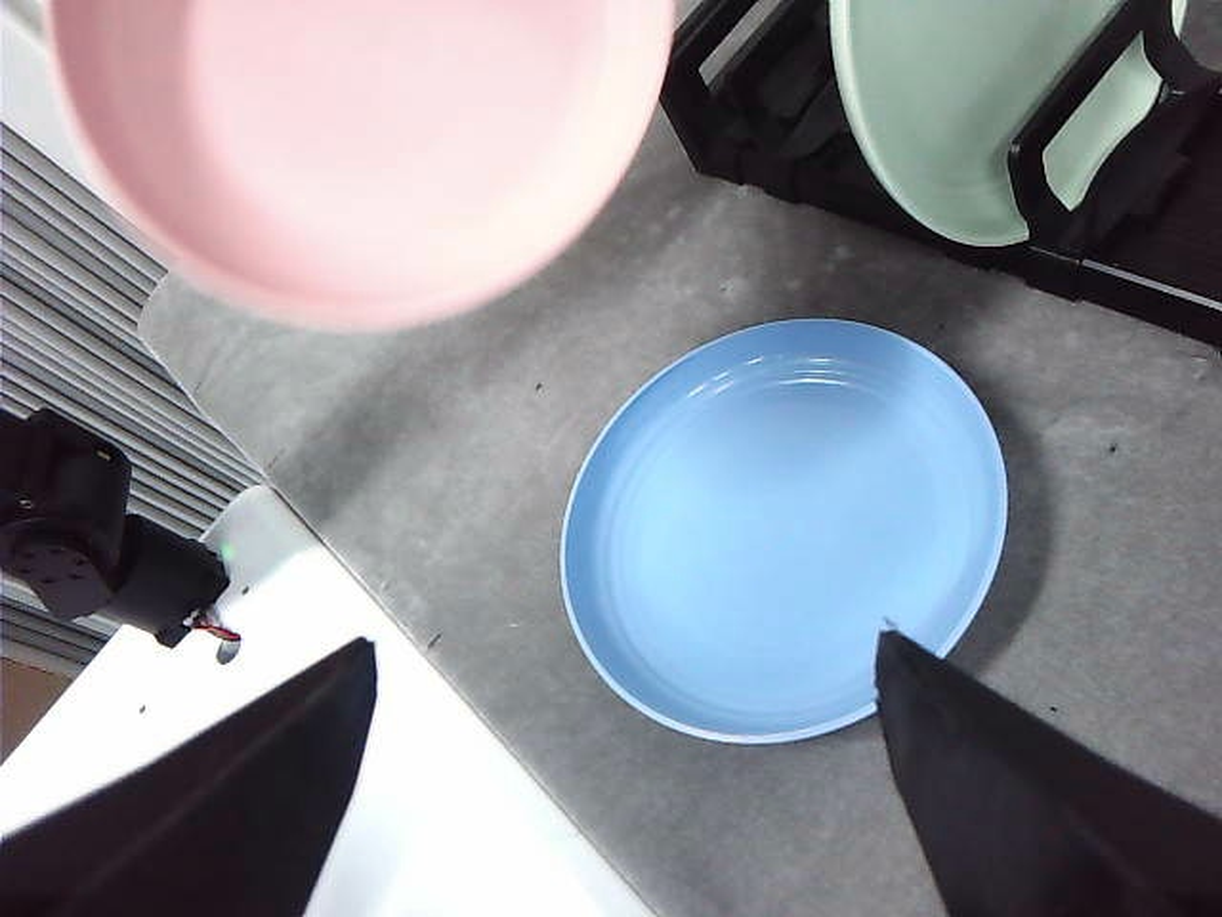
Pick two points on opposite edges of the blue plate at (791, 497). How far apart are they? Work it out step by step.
Actual size ~ 19.6 cm
Opposite edges: (601, 673), (964, 384)
Apparent size = sqrt((964 - 601)**2 + (673 - 384)**2) = 464 px
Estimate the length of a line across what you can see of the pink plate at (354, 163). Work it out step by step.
Actual size ~ 17.4 cm
Opposite edges: (94, 164), (627, 164)
Apparent size = 627 - 94 = 533 px
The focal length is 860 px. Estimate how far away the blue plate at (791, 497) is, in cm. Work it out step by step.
Depth = focal length * actual size / apparent size = 860 * 19.6 / 464 = 36.3 cm
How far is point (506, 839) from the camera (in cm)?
38.1
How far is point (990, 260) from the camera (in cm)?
40.5
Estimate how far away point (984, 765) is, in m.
0.091
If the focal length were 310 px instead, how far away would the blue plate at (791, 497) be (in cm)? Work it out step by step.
Depth = focal length * actual size / apparent size = 310 * 19.6 / 464 = 13.1 cm
